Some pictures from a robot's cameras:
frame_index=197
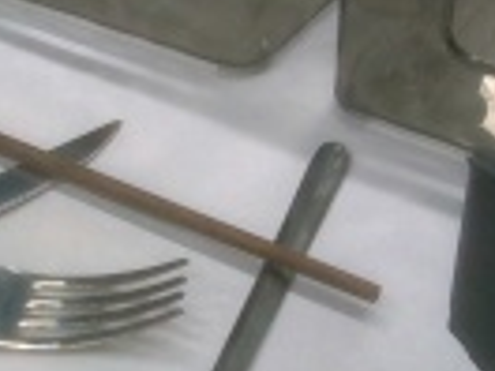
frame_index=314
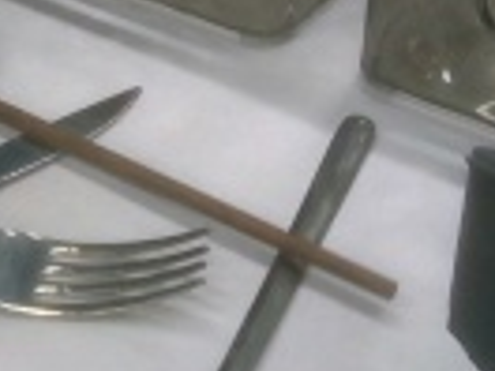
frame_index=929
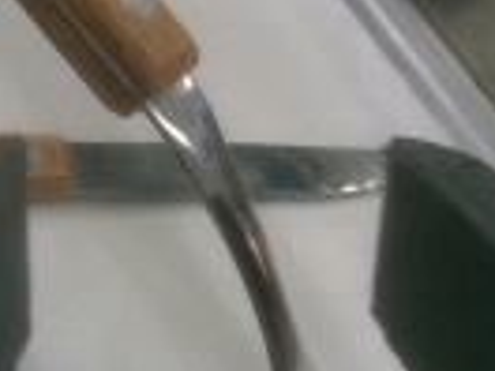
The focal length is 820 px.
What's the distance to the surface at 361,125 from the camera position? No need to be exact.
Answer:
234 mm
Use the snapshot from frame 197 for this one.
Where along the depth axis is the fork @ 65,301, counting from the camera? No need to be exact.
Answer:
206 mm
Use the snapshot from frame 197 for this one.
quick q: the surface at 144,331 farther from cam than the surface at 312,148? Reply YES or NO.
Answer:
NO
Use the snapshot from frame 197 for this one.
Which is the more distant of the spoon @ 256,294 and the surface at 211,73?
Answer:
The surface at 211,73
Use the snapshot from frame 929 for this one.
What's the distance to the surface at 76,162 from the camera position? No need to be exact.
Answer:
175 mm
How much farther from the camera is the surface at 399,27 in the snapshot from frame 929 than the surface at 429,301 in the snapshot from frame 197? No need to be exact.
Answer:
60 mm
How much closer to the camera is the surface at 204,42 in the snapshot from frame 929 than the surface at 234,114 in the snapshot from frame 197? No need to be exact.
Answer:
41 mm
